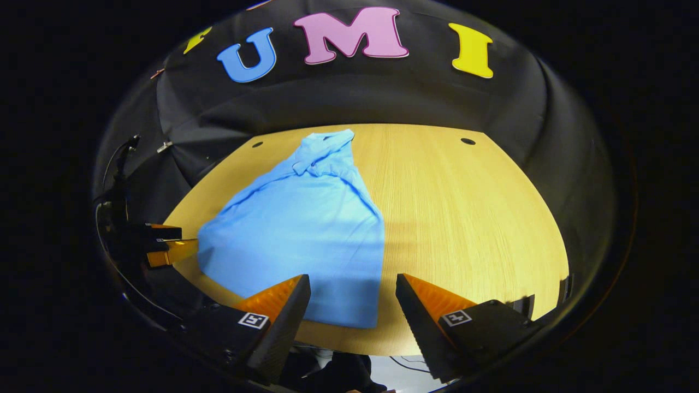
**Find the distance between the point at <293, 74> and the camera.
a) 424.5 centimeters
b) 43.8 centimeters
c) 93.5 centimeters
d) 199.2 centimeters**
b

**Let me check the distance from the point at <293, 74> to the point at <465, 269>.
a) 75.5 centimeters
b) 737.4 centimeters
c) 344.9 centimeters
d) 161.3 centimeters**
a

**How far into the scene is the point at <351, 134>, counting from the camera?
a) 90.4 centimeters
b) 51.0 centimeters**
b

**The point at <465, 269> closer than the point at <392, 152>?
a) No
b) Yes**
b

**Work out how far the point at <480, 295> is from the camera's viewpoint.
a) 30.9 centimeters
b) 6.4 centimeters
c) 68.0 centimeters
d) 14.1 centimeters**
d

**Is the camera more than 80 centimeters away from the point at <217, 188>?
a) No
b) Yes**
a

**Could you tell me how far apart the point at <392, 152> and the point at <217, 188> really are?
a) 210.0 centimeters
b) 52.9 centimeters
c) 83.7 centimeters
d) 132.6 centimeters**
b

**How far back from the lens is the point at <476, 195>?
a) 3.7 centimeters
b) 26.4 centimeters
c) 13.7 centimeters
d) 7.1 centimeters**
b

